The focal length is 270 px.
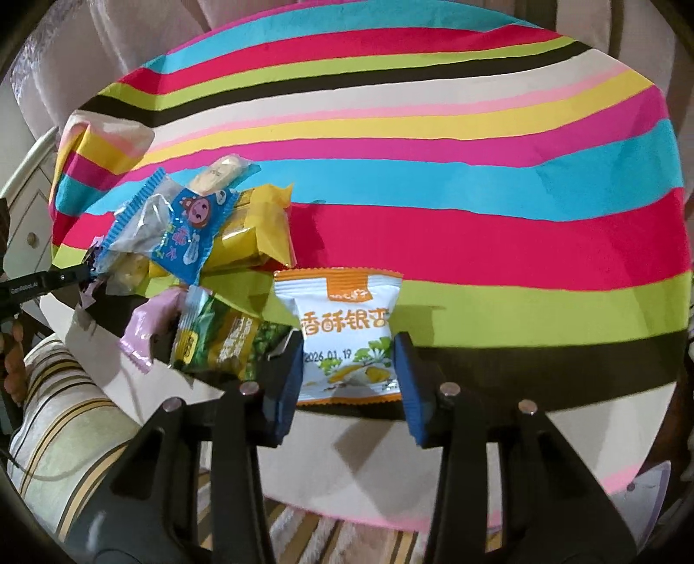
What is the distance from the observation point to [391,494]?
0.333ft

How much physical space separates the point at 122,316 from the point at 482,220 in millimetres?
319

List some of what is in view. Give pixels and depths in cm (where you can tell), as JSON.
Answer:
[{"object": "striped cushion", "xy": [65, 434]}, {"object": "green packet", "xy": [226, 343], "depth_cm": 13.4}, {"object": "yellow packet", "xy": [256, 230], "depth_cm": 15.3}, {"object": "bright striped cloth", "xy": [477, 174], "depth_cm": 21.1}, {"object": "white-and-orange snack packet", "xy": [347, 330], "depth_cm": 11.1}]

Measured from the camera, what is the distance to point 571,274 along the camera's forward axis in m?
0.150

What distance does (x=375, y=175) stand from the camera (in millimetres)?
224

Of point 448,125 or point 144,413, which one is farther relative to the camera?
point 448,125

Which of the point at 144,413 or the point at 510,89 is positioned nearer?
the point at 144,413

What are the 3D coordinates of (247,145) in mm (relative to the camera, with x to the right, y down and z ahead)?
(-127, -156, 286)

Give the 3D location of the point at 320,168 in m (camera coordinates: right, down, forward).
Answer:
(-0.028, -0.097, 0.238)

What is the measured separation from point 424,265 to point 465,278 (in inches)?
1.11

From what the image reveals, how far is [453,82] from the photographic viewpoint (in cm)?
27.0

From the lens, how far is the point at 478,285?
15.9 cm

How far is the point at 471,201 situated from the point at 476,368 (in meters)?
0.132

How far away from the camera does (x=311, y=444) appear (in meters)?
0.121

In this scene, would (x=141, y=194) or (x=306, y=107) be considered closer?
(x=141, y=194)

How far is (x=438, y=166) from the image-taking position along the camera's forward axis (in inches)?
8.77

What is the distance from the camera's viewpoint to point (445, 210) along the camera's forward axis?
19.5 cm

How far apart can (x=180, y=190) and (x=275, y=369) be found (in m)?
0.125
